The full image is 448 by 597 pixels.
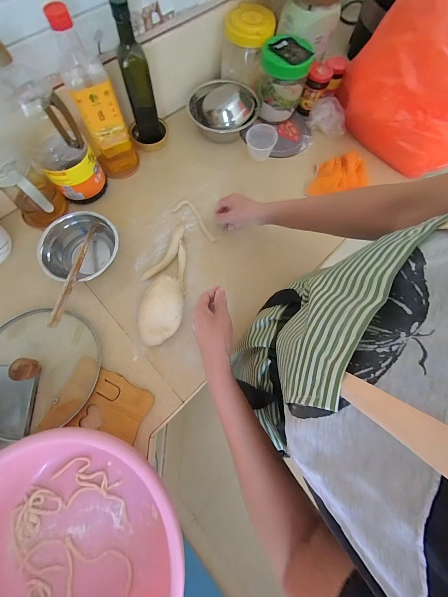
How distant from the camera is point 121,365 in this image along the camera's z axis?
18.26 inches

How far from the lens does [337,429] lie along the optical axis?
187mm

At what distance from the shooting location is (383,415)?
0.487ft

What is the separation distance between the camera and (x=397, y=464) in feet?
0.50

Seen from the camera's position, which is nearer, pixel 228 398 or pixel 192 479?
pixel 228 398

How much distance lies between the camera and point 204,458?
3.894 ft

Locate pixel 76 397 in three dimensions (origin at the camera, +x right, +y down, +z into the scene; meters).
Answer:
(-0.273, 0.177, 0.441)

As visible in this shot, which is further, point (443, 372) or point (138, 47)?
point (138, 47)

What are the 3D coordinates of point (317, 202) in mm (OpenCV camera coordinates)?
(155, -166, 403)

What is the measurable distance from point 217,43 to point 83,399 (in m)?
0.87

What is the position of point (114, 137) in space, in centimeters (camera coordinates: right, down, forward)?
(-24.7, -36.1, 48.9)

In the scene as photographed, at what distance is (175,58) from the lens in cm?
52.8

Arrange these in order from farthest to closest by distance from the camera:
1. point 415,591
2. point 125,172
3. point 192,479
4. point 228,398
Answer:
point 192,479 > point 125,172 > point 228,398 > point 415,591

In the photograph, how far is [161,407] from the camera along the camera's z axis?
455 millimetres

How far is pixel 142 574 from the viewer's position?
401mm

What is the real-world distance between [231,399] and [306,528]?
0.14m

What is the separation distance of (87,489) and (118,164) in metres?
0.68

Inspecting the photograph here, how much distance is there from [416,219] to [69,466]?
64.3 cm

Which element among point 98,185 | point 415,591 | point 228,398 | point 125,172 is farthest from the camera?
point 125,172

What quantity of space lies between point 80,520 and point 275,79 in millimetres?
943

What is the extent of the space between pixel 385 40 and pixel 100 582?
1.07m

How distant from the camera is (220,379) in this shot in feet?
1.04

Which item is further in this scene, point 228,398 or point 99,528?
point 99,528
